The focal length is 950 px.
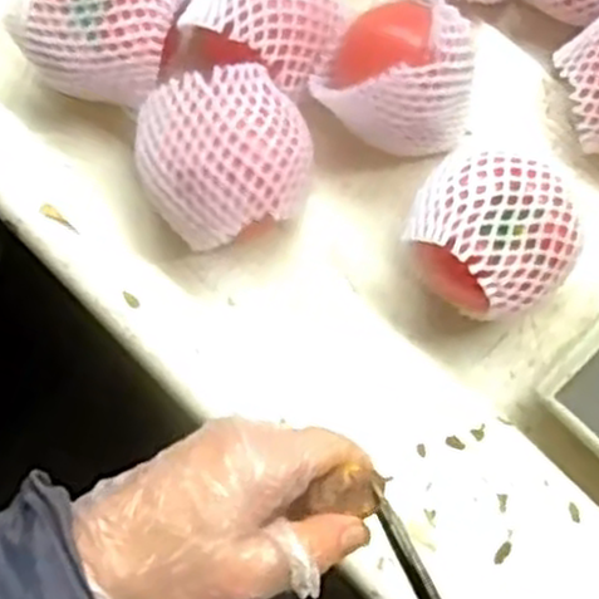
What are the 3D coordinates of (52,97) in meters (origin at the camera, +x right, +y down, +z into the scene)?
(-0.141, -0.116, 0.549)

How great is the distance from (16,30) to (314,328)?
0.22m

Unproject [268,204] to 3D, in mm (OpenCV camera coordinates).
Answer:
(-15, -48, 477)

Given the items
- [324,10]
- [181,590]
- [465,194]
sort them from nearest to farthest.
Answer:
[181,590], [465,194], [324,10]

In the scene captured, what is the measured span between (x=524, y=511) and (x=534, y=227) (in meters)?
0.15

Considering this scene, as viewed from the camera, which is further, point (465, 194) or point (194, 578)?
point (465, 194)

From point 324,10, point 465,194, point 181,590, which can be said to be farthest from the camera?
point 324,10

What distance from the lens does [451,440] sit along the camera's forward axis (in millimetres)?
496

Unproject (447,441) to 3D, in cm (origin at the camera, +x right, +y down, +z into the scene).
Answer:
(7.8, 7.4, 49.6)

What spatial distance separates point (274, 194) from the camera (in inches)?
18.78

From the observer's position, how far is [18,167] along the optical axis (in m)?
0.53

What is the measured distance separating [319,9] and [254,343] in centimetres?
18.1

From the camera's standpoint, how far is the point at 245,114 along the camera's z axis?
0.47 m

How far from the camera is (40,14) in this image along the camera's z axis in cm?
49.7

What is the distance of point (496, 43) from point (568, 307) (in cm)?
16.1

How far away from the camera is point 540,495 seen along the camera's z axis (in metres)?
0.48

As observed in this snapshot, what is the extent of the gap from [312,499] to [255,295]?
17.7 centimetres

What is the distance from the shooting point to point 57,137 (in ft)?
1.78

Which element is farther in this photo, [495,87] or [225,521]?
[495,87]

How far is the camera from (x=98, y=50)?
0.49 metres

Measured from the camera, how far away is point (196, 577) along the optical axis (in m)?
0.33

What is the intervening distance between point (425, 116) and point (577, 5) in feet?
0.37
